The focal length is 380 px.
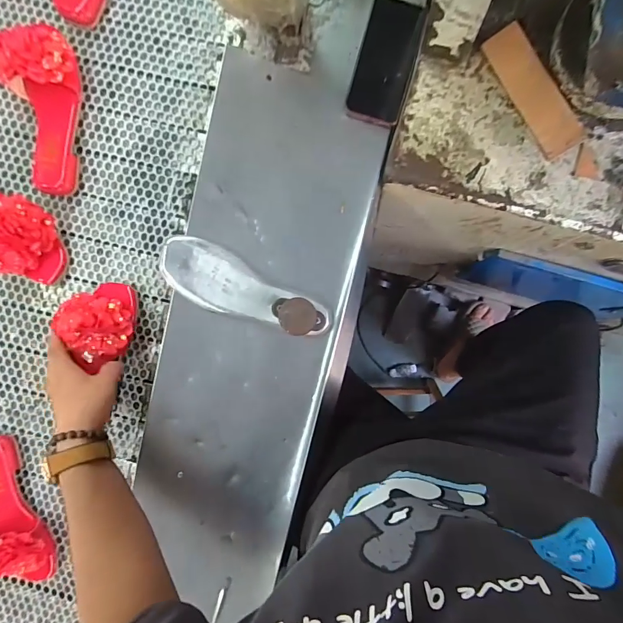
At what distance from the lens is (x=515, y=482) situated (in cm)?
43.5

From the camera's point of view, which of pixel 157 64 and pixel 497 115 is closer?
pixel 497 115

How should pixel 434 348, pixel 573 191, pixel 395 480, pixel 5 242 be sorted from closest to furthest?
pixel 395 480, pixel 573 191, pixel 5 242, pixel 434 348

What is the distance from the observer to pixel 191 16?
2.045 feet

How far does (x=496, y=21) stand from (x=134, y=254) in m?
0.61

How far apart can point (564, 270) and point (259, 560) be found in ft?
2.33

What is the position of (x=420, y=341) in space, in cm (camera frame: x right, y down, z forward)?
(36.2, 10.4, 122.2)

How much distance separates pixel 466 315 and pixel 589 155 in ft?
2.20

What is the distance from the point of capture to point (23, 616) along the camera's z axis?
0.61 m

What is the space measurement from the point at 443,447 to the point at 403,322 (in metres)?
0.70

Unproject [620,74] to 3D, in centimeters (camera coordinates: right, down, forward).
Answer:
(25.5, -19.2, 32.0)

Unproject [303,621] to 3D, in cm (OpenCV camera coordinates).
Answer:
(-0.5, 23.4, 26.4)

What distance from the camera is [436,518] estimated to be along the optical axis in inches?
12.68

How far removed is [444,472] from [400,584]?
0.29 meters

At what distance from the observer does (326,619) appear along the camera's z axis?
0.869ft

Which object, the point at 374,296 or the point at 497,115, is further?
the point at 374,296

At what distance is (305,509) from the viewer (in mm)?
548

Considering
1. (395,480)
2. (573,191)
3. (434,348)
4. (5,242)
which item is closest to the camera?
(395,480)

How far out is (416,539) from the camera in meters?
0.31

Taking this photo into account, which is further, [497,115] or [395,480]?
[497,115]

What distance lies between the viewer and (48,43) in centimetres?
58.1

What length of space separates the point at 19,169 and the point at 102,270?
20.6 centimetres

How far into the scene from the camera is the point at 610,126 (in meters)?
0.52
